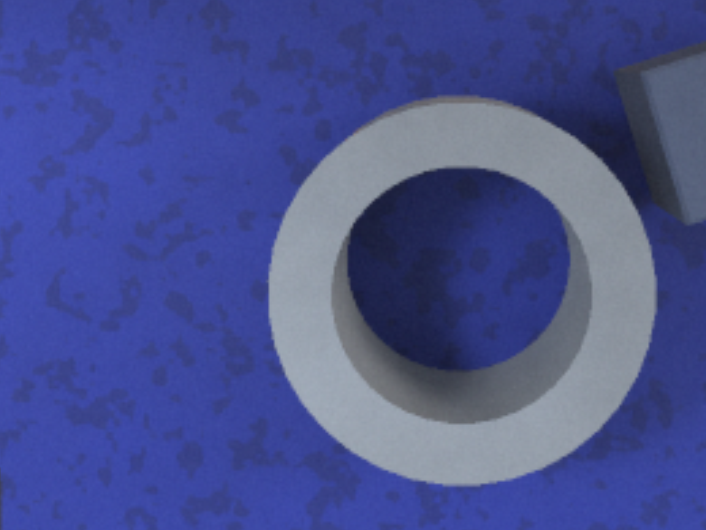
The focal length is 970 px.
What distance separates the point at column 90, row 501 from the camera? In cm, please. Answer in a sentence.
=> I'd estimate 36.2 centimetres.
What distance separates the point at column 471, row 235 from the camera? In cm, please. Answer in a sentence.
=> I'd estimate 33.1 centimetres.
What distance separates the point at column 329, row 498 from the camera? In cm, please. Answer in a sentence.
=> I'd estimate 35.5 centimetres.
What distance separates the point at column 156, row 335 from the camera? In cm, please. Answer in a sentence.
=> I'd estimate 34.8 centimetres.
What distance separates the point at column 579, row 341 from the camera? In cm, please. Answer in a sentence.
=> I'd estimate 29.0 centimetres.
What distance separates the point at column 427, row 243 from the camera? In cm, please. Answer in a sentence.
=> I'd estimate 33.3 centimetres.
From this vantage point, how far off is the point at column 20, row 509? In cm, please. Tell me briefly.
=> Approximately 36.5 centimetres.
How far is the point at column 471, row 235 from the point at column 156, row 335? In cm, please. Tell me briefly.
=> Estimated: 11.3 centimetres.
